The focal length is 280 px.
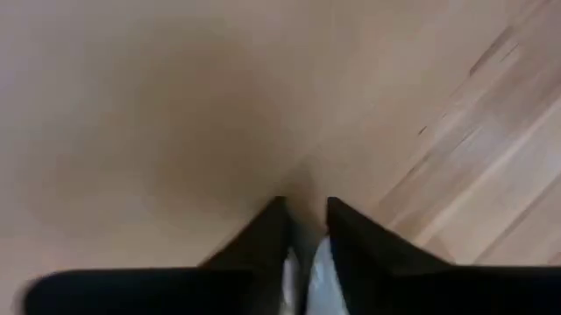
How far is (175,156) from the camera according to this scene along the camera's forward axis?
9.0 centimetres

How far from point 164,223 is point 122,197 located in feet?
0.053

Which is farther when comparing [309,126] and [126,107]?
[309,126]

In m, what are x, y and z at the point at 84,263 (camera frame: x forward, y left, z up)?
(0.092, 0.065, -0.034)

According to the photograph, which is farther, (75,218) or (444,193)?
(444,193)

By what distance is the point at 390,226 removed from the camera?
13.2 cm

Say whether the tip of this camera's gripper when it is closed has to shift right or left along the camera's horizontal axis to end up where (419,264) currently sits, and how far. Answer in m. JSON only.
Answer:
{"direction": "right", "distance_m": 0.018}

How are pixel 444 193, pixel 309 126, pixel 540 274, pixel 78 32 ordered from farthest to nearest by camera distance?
pixel 444 193 → pixel 309 126 → pixel 78 32 → pixel 540 274

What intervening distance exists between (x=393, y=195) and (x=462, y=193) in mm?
44

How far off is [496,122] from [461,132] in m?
0.022

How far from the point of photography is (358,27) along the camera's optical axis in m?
0.096

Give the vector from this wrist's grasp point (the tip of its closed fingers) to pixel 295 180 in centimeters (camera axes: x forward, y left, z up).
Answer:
(-0.2, 0.5, 1.1)

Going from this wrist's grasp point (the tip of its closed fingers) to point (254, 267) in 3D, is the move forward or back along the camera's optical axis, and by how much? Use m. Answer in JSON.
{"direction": "back", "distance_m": 0.054}

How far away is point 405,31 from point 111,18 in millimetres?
94

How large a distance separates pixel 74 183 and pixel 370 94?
0.336 ft

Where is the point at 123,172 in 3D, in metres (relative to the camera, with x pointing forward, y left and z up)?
(0.087, 0.049, -0.004)

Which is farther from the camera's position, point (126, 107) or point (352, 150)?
point (352, 150)

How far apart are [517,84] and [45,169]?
0.187 metres

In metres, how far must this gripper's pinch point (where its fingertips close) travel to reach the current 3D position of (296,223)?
0.009

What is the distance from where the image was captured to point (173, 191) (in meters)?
0.094

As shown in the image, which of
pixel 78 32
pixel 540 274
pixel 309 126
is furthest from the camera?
pixel 309 126

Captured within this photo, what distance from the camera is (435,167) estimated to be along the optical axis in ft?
0.424

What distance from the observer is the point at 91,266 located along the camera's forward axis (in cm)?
9.3

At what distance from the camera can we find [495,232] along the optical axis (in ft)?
0.533

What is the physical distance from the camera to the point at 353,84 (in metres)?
0.102

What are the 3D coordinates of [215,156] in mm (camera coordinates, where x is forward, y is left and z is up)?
(94, 22, 1)

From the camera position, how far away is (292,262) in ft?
0.372
